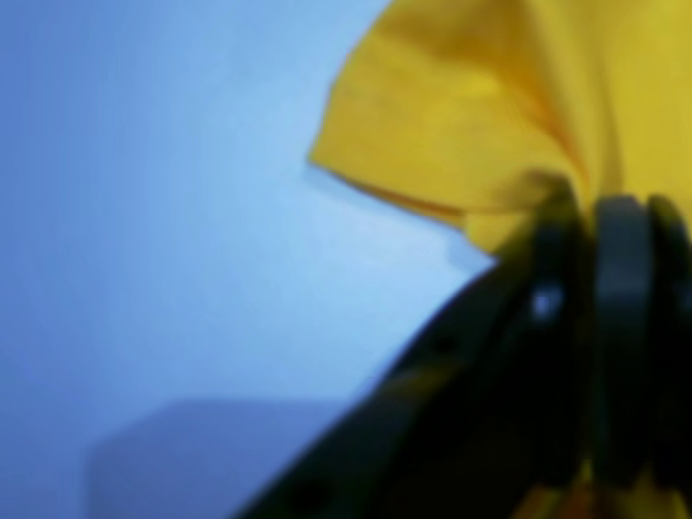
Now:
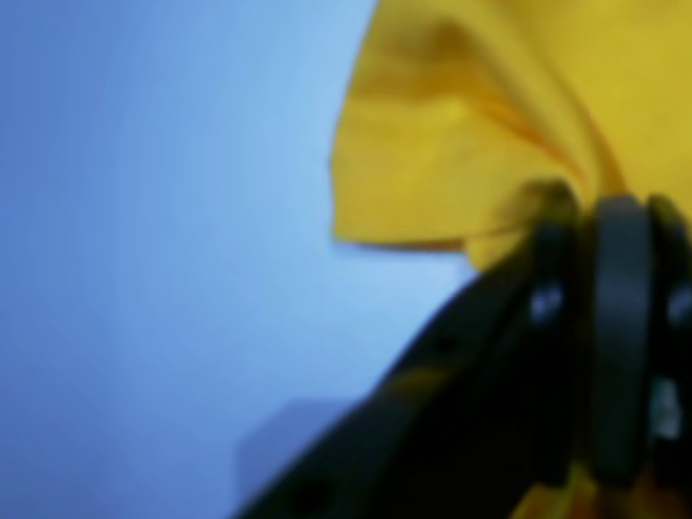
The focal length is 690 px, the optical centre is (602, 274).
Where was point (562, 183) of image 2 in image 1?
moved
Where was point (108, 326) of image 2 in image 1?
[113, 401]
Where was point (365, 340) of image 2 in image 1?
hidden
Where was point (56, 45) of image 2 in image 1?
[83, 93]
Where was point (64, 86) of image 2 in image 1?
[87, 138]
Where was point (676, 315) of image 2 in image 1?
on the gripper
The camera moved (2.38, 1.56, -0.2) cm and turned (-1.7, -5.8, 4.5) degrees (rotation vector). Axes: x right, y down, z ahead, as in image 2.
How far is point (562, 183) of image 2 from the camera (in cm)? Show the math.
In image 1: it moved, so can't triangulate
Depth ≈ 11.9 cm
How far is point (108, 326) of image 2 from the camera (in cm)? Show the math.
In image 1: (113, 401)
Lens distortion: small
With the camera's turn undone = (113, 401) rotated by (1.7, 5.8, -4.5) degrees = (223, 406)
Parallax in x = 223 - 108 = 115 px
Pixels from centre = 223 - 602 = -379 px
Depth = (focal length * move right - pixels from centre * move ahead) / parallax = (690 * 2.38 - (-379) * (-0.2)) / 115 = (1642.2 - 75.8) / 115 = 1566.4 / 115 = 13.6 cm
